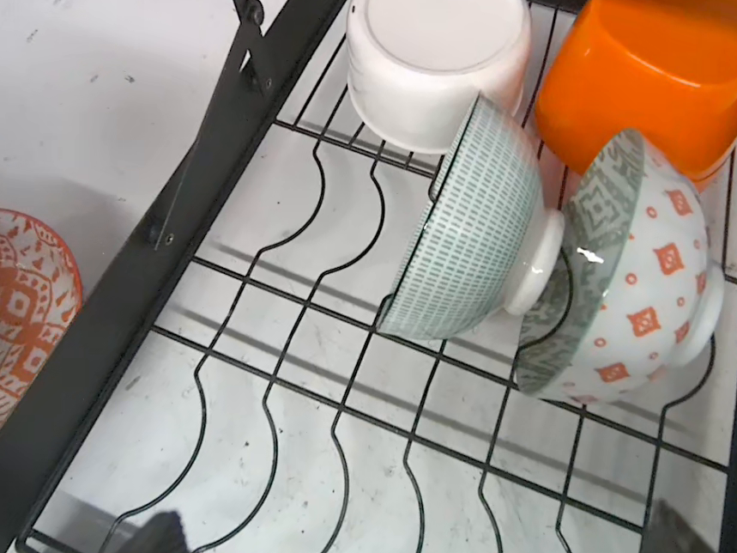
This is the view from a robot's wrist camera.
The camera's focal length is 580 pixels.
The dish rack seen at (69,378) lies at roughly 25.9 centimeters from the camera.
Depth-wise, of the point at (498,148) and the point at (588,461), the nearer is the point at (498,148).
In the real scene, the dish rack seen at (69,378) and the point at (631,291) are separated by 22.7 centimeters, point to point.
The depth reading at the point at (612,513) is 27.1 centimeters.
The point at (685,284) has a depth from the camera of 19.7 centimeters.
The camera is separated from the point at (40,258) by 30.4 centimeters.
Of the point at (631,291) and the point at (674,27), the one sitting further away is the point at (674,27).
